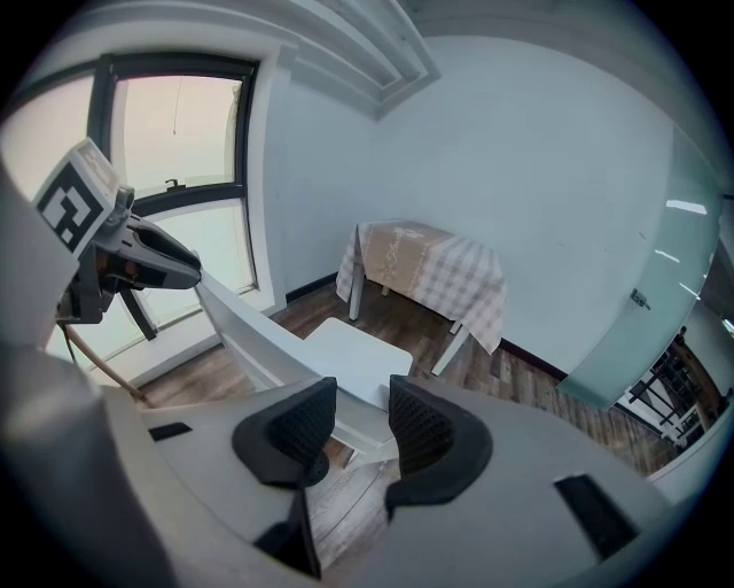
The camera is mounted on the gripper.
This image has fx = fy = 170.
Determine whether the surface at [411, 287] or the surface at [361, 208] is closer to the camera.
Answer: It's the surface at [411, 287].
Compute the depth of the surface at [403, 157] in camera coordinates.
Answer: The surface at [403, 157] sits about 121 centimetres away.
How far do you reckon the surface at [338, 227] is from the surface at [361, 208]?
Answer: roughly 33 centimetres
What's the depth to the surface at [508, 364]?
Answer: Maybe 113 centimetres.
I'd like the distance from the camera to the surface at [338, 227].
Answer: The camera is 148 centimetres from the surface at [338, 227].
